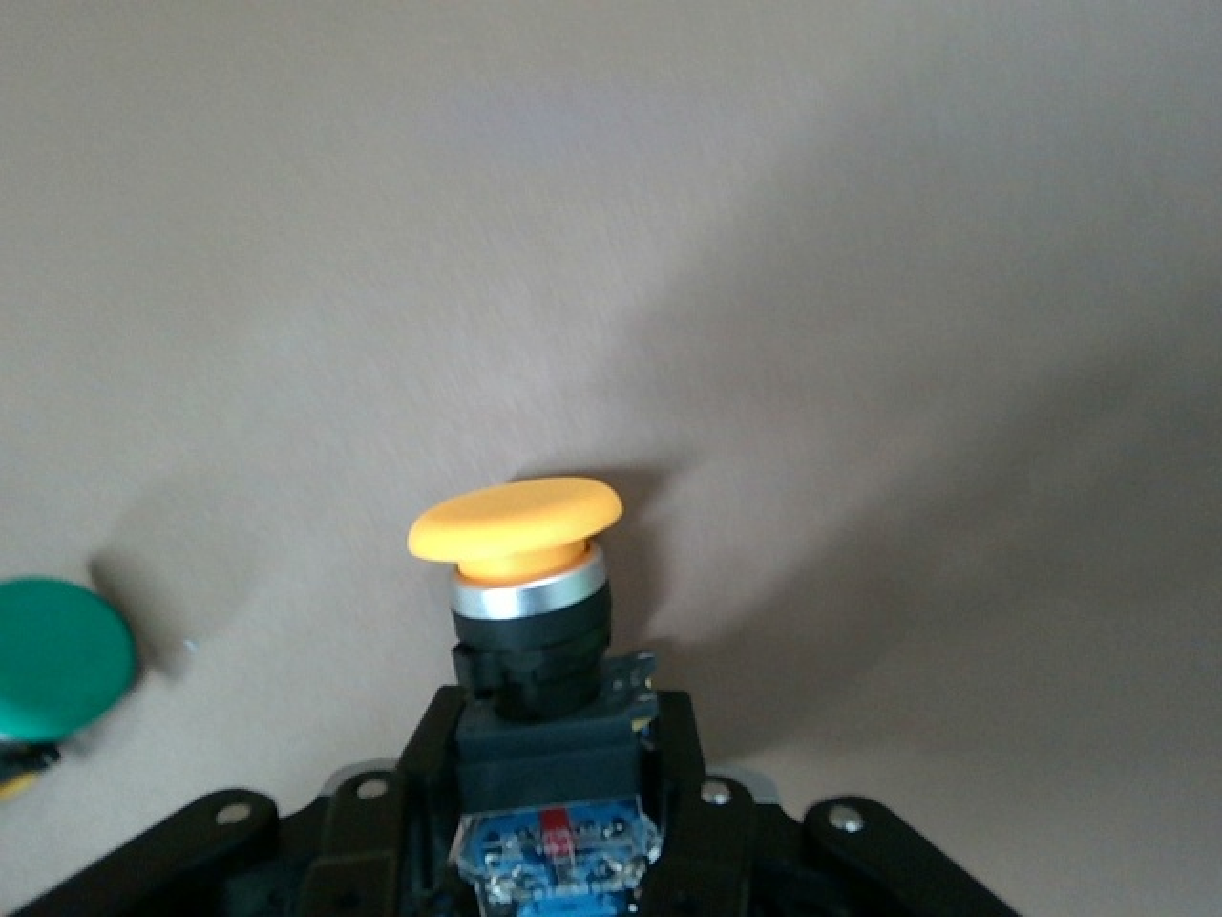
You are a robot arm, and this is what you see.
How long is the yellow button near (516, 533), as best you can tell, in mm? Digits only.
38
